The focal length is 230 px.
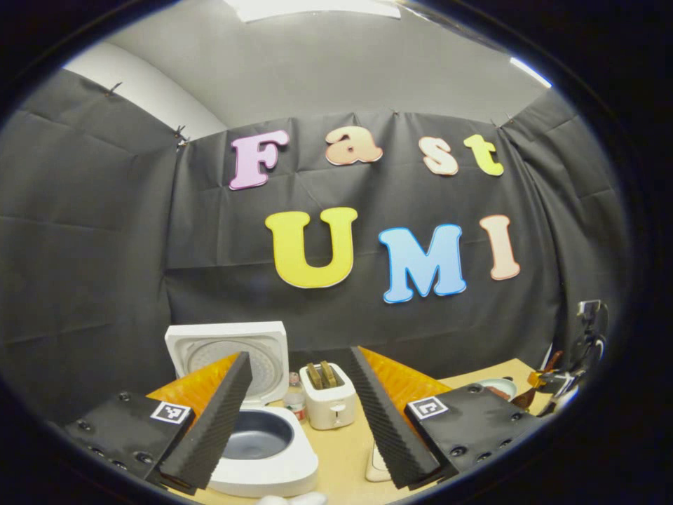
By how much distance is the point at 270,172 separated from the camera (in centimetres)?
91.6

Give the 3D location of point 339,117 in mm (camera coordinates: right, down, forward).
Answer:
(52, -790, 973)

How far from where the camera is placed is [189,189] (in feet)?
2.948

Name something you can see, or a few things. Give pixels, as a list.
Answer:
- open rice cooker (263, 449)

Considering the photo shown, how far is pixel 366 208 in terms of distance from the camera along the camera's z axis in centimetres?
88.2

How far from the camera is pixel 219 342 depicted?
365mm

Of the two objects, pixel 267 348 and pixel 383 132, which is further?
pixel 383 132

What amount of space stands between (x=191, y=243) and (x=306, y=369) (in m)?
0.767

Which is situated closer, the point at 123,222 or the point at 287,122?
the point at 123,222

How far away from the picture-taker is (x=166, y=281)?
2.678ft

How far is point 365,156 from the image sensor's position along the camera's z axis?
3.035 ft

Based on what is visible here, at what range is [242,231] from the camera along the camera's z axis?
86.7 cm

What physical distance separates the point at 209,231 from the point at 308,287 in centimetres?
52.1

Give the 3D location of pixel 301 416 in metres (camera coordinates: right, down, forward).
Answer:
(-0.073, 0.539, 0.483)

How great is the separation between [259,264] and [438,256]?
71.6 centimetres

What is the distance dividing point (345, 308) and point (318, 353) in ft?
0.748

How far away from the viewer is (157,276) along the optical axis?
758mm
